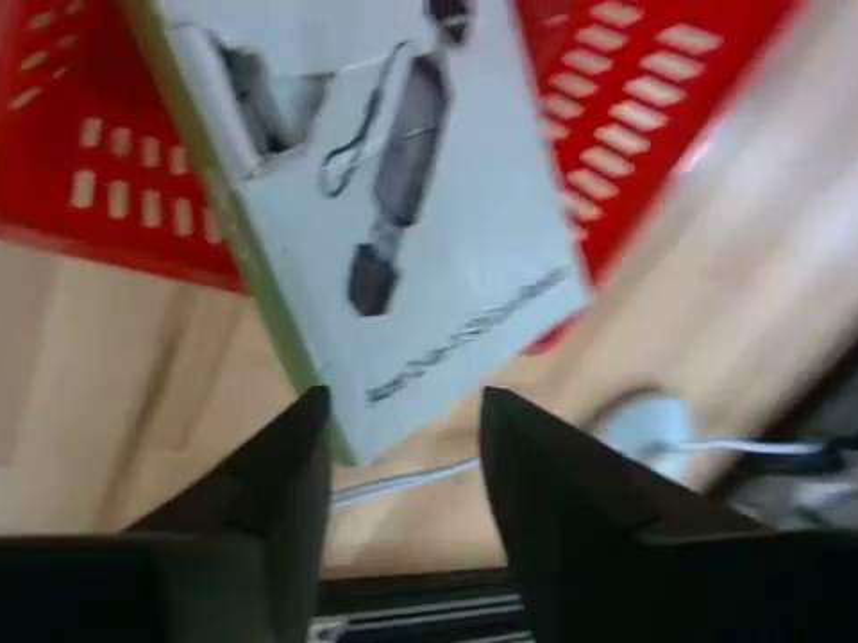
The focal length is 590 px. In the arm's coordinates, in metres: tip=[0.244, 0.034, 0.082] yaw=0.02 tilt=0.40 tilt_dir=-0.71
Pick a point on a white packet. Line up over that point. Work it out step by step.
White packet: pixel (365, 197)
Spot straight below the gripper: (378, 344)
Error right in the picture ~ 0.002 m
Error up in the picture ~ 0.029 m
Picture right, in the arm's axes = (cos(yaw), sin(yaw)) = (cos(0.02), sin(0.02)) = (1.000, 0.020)
Picture up, in the arm's axes = (-sin(yaw), cos(yaw)) = (-0.020, 1.000)
Move = error right * picture right + error up * picture up = 0.002 * (1.000, 0.020) + 0.029 * (-0.020, 1.000) = (0.001, 0.029) m
Goal = tip + move = (0.244, 0.034) + (0.001, 0.029) = (0.245, 0.063) m
Length of the move = sqrt(0.001**2 + 0.029**2) = 0.029 m
Lined up already (within 0.02 m)? 0.029 >= 0.02, so no
